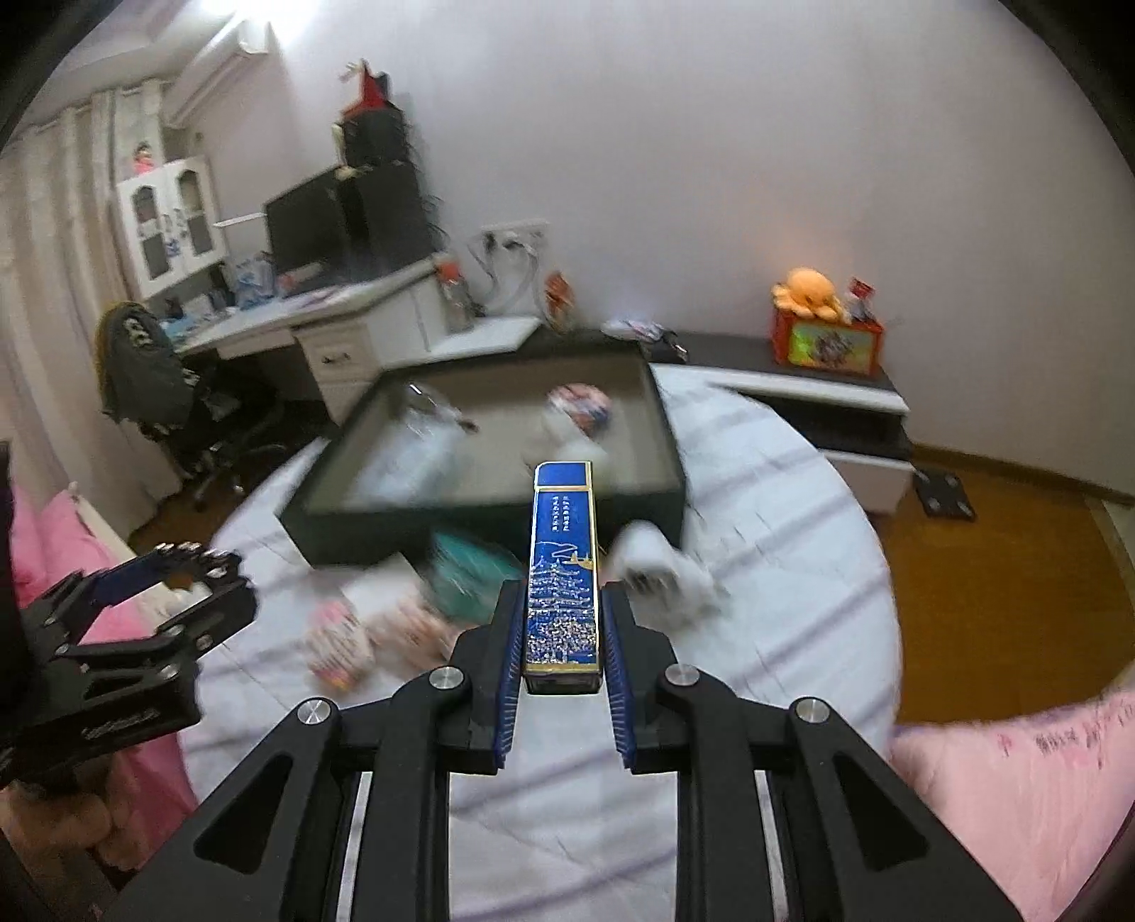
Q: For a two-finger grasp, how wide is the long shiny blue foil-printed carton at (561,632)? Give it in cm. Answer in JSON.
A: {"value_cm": 1.7}
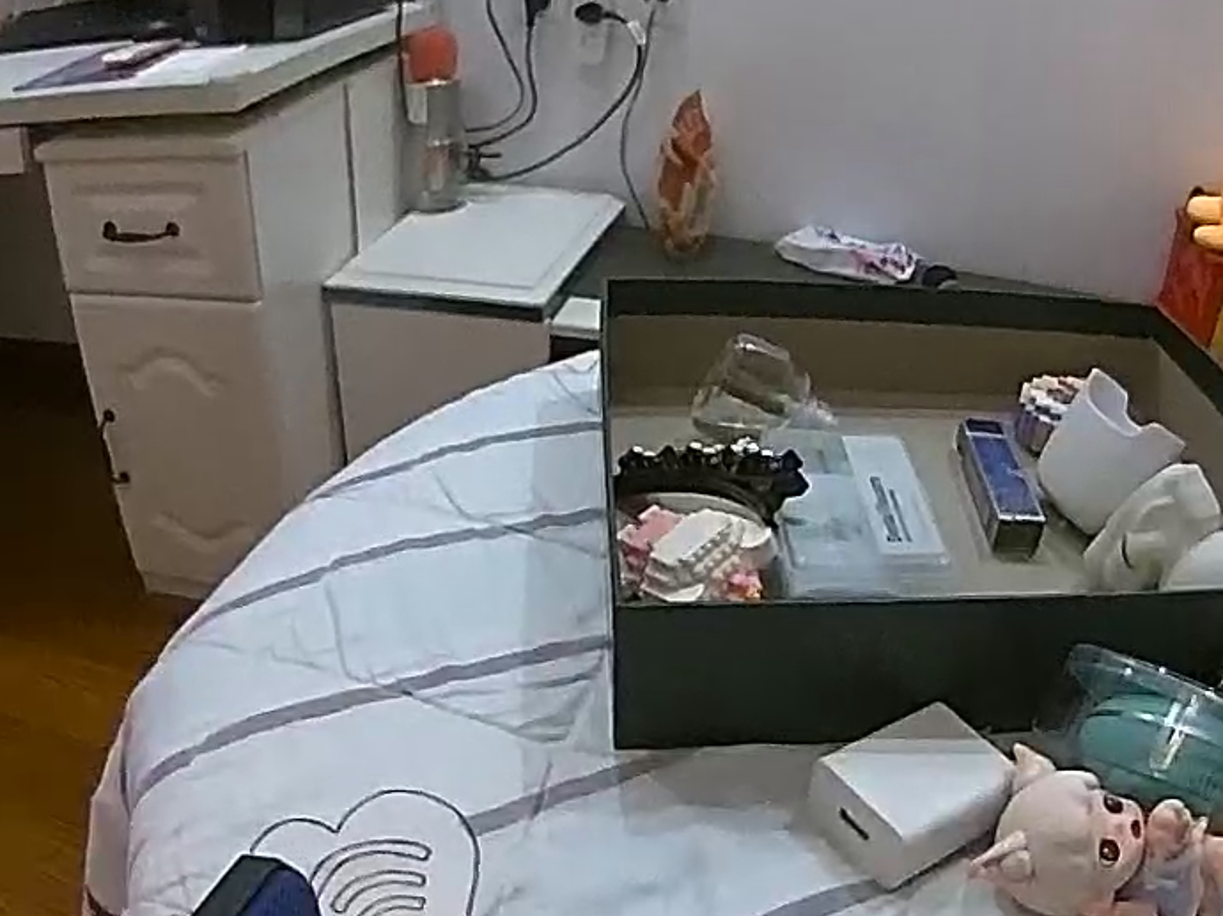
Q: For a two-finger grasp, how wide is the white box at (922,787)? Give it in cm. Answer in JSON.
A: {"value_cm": 5.3}
